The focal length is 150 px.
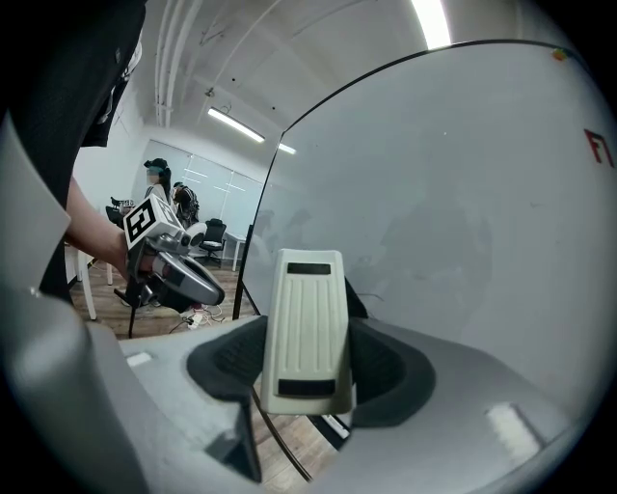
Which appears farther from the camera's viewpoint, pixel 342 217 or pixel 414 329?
pixel 342 217

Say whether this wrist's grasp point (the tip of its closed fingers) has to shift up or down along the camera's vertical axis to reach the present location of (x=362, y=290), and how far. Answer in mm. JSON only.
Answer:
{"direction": "down", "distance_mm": 27}

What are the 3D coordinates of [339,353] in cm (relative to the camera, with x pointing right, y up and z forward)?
(1.8, -6.5, 7.6)

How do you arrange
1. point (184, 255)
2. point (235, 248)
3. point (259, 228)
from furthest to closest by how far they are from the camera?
point (235, 248) > point (259, 228) > point (184, 255)

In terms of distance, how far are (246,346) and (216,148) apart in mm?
4842

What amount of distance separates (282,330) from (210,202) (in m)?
4.483

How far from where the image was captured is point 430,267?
173 millimetres

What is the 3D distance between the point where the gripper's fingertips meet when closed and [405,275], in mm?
179

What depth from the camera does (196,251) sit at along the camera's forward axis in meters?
3.256

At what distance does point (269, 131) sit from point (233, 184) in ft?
5.805

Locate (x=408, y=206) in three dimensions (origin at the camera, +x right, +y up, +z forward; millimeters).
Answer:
(161, 64, 208)

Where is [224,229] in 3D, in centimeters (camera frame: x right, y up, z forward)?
(-225.6, 45.6, 352.6)

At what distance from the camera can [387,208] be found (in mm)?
235

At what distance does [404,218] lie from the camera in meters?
0.211

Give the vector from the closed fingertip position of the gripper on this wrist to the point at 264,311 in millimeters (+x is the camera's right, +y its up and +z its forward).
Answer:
(-163, -192, 406)

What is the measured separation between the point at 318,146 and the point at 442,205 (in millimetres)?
416

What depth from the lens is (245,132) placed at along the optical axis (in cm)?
261.5

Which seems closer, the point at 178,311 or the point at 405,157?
the point at 178,311

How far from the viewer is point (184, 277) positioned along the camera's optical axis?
0.156 metres

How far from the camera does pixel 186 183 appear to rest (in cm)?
297.8

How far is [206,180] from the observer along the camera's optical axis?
3272 mm

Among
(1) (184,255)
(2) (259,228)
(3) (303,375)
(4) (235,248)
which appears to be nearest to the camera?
(3) (303,375)

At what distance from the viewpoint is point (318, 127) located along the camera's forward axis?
463 mm

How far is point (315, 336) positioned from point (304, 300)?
0.95 inches

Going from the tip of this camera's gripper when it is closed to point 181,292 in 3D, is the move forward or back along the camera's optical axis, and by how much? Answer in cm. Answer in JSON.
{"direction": "forward", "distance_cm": 4.9}

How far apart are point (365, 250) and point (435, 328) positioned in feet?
0.549

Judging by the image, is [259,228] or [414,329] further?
[259,228]
